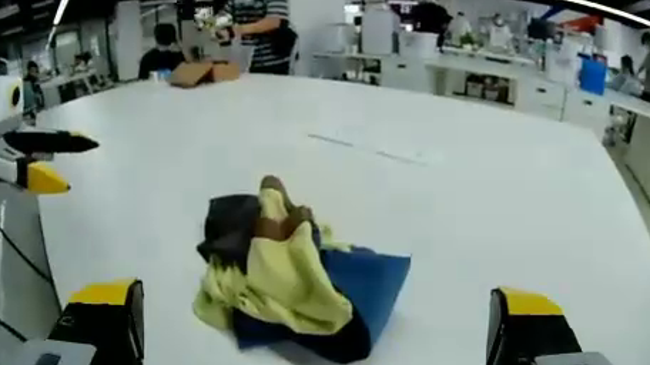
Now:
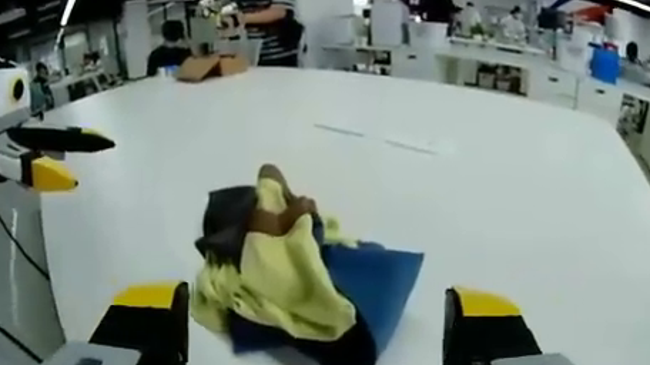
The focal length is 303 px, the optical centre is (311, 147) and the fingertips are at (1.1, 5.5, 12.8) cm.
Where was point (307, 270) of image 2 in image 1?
[307, 272]
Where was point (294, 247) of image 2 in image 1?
[295, 251]
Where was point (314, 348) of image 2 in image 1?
[313, 342]
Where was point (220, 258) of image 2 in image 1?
[224, 261]
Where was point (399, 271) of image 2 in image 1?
[389, 273]
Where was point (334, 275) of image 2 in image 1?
[332, 276]
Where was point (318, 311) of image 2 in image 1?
[318, 308]
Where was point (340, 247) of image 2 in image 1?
[336, 251]
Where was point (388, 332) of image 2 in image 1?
[380, 327]
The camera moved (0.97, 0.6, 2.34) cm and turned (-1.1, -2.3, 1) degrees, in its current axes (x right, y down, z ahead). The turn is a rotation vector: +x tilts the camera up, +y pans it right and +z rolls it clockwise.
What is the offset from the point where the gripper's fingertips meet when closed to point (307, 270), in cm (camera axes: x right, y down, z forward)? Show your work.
Same point in image 1: (307, 272)
Lens distortion: small
With the camera's turn undone = (307, 272) rotated by (1.1, 2.3, -1) degrees = (321, 265)
Parallax in x = 321 - 307 = 14 px
Pixels from centre = 321 - 311 = 10 px
Depth = (focal length · move right - pixels from centre · move ahead) / parallax = (303 · 0.97 - 10 · 2.34) / 14 = (293.91 - 23.4) / 14 = 270.51 / 14 = 19.3 cm
Right of the camera ≈ -0.3 cm
Down from the camera ≈ 8.3 cm
From the fingertips = (right, down, depth) - fingertips = (-0.3, 8.3, 19.3) - (1.1, 5.5, 12.8) = (-1.4, 2.8, 6.5) cm
Would the fingertips close on that exact spot? no
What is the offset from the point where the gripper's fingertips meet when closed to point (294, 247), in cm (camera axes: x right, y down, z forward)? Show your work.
Same point in image 1: (295, 251)
Lens distortion: small
With the camera's turn undone = (295, 251) rotated by (1.1, 2.3, -1) degrees = (309, 245)
Parallax in x = 309 - 294 = 15 px
Pixels from centre = 309 - 311 = -2 px
Depth = (focal length · move right - pixels from centre · move ahead) / parallax = (303 · 0.97 - (-2) · 2.34) / 15 = (293.91 - (-4.68)) / 15 = 298.59 / 15 = 19.9 cm
Right of the camera ≈ -1.2 cm
Down from the camera ≈ 6.8 cm
From the fingertips = (right, down, depth) - fingertips = (-1.2, 6.8, 19.9) - (1.1, 5.5, 12.8) = (-2.3, 1.3, 7.1) cm
Would the fingertips close on that exact spot? no
